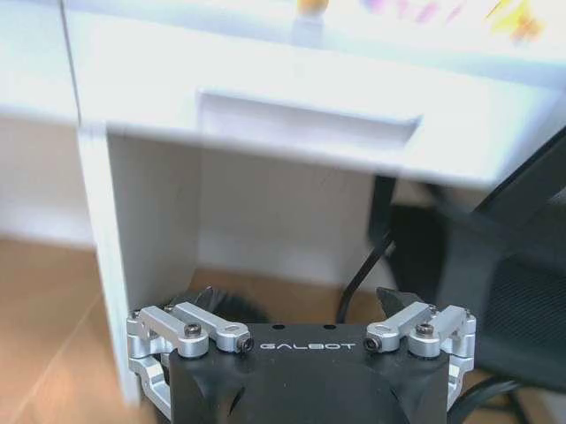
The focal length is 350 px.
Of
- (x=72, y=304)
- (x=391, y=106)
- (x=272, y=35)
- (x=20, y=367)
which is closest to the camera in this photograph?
(x=272, y=35)

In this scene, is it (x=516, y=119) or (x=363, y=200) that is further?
(x=363, y=200)

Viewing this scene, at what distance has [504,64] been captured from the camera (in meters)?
0.320

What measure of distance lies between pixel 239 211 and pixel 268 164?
0.166m

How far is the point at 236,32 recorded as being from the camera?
31.3cm

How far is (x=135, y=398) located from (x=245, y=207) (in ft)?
1.691

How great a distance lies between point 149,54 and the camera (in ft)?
1.079

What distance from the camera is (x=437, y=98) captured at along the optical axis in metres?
0.339

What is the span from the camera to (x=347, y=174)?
2.932 ft

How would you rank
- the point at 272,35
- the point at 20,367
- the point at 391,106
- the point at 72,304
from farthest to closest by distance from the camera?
1. the point at 72,304
2. the point at 20,367
3. the point at 391,106
4. the point at 272,35

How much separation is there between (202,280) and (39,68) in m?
0.766

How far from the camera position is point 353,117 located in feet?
1.164

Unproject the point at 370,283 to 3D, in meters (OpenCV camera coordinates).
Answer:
(0.283, 0.211, 1.066)

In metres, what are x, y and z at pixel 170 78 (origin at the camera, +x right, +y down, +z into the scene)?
(-0.107, -0.134, 0.339)

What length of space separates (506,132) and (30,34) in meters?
0.482

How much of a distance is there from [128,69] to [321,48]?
0.188 m

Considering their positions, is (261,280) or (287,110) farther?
(261,280)

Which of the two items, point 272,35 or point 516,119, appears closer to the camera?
point 272,35

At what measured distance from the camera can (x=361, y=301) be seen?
3.424 feet

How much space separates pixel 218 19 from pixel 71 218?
3.039ft

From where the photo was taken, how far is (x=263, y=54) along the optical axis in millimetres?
322

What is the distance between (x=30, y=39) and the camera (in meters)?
0.331

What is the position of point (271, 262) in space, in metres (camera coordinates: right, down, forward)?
(-0.023, 0.144, 1.043)
